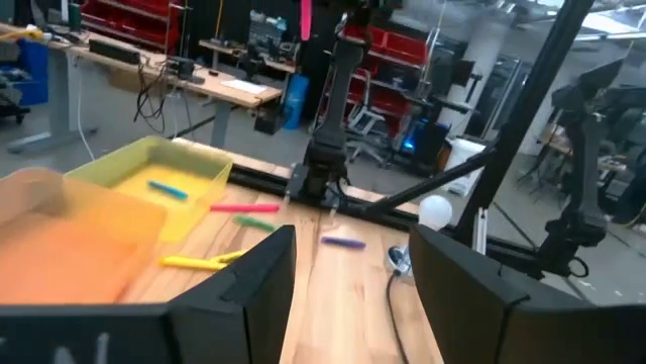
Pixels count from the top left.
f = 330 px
### How much should the end effector move right or left, up or down, and forward or back to get to the yellow marker seen at <180, 262>?
Options: 0.218 m right, 0.205 m down, 0.299 m forward | 0.218 m right, 0.205 m up, 0.299 m forward | 0.218 m left, 0.205 m down, 0.299 m forward | 0.218 m left, 0.205 m up, 0.299 m forward
0.218 m left, 0.205 m down, 0.299 m forward

